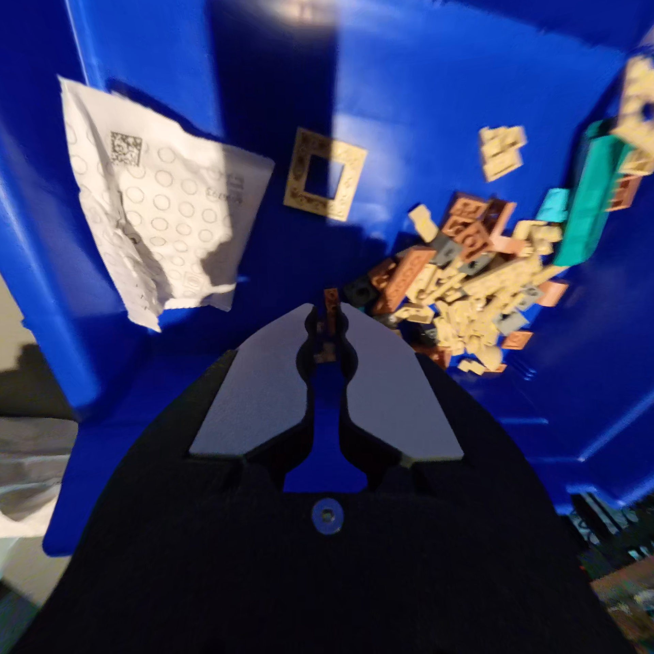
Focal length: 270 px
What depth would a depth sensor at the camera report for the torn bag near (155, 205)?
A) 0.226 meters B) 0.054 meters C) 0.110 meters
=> C
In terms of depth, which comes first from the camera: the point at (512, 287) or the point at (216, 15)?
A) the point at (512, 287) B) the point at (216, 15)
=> B
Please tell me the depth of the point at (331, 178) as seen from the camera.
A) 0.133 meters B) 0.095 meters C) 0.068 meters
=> A
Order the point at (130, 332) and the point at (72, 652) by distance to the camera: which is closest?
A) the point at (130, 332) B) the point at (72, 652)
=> B
